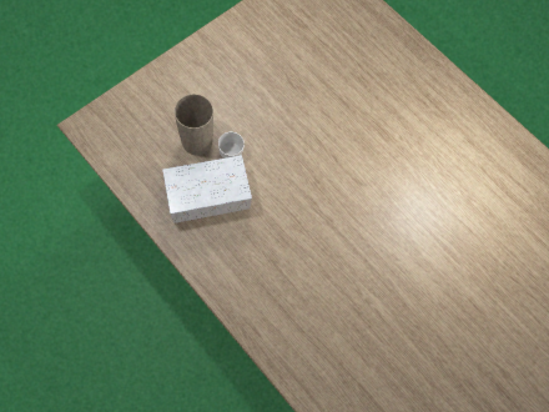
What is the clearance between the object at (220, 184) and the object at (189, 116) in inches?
about 1.9 inches

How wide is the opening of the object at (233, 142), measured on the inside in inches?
about 2.3 inches

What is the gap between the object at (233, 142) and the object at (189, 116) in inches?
about 0.7 inches

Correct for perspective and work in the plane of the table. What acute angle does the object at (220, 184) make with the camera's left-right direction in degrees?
about 13°

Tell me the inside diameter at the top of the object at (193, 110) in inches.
about 3.2 inches

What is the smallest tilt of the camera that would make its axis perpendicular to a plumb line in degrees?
about 71°

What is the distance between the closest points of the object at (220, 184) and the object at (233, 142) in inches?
about 0.5 inches

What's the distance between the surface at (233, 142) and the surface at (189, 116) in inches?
about 4.9 inches

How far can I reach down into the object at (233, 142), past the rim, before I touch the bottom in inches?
about 1.8 inches

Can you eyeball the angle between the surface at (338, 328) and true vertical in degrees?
about 90°

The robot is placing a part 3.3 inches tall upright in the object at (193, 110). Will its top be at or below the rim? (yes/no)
yes

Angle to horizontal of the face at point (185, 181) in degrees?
about 0°

